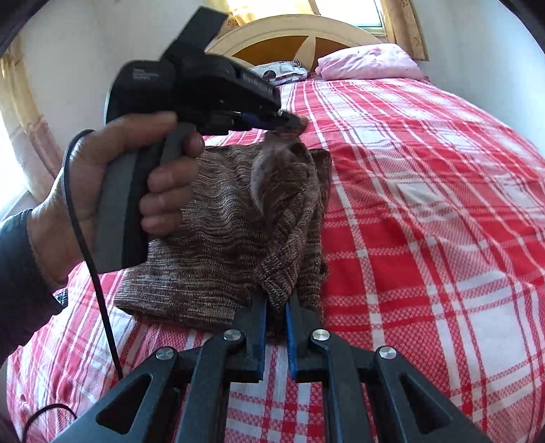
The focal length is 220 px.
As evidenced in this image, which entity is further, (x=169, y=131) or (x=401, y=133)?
(x=401, y=133)

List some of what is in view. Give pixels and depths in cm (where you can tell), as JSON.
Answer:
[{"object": "cream headboard", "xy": [292, 34]}, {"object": "small brown-and-cream striped knit garment", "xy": [228, 219], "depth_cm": 17.5}, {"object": "red plaid bed cover", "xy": [431, 190], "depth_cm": 18.2}]

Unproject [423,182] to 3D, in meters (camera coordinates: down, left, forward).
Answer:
(-0.046, -0.165, 0.195)

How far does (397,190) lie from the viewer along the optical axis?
19.5 centimetres

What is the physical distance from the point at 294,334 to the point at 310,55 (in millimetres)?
1689

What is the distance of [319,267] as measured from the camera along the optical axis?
133 mm

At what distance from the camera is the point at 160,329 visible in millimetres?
147

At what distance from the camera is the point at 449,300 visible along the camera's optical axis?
9.5 centimetres

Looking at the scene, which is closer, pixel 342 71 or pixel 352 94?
pixel 352 94

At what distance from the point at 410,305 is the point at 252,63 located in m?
1.73

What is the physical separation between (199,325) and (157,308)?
0.133ft

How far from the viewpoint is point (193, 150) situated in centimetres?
12.1

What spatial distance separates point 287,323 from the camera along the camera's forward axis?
0.09 meters

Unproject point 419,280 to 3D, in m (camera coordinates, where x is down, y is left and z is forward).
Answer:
(0.037, -0.096, 0.115)

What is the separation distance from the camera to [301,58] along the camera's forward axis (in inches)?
48.62

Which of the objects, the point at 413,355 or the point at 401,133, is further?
the point at 401,133

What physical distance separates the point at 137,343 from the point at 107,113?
0.17 m

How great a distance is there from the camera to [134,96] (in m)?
0.08
